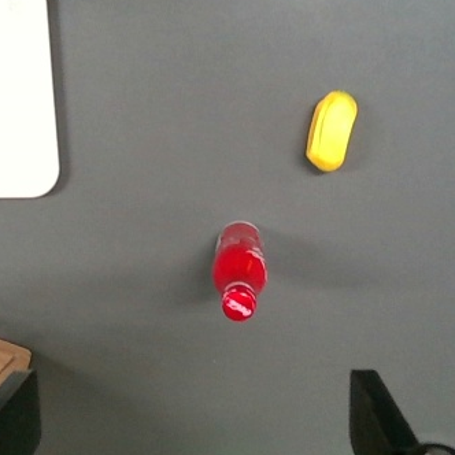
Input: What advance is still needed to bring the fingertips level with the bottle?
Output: 30.5 cm
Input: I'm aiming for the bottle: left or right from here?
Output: right
